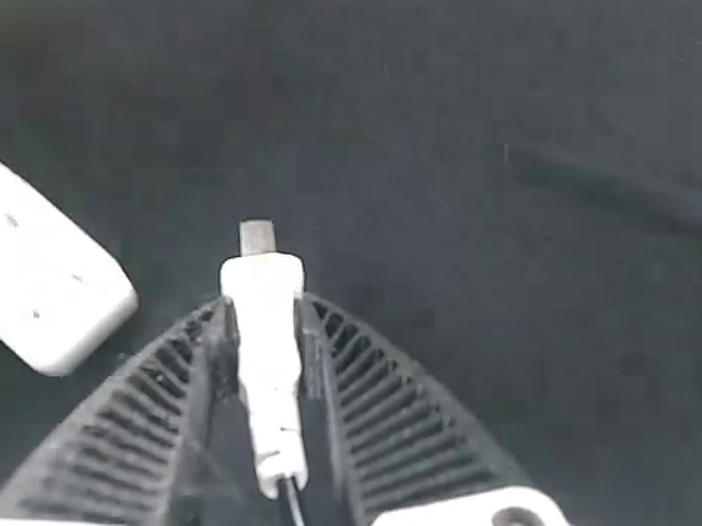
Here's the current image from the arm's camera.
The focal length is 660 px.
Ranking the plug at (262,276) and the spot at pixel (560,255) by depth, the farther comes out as the spot at pixel (560,255).
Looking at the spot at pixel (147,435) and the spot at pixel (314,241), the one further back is the spot at pixel (314,241).
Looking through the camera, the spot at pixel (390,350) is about 108 millimeters away.
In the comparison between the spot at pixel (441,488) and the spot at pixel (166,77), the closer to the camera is the spot at pixel (441,488).
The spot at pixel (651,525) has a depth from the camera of 199 millimeters.
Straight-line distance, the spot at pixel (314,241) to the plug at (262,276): 72 millimeters.
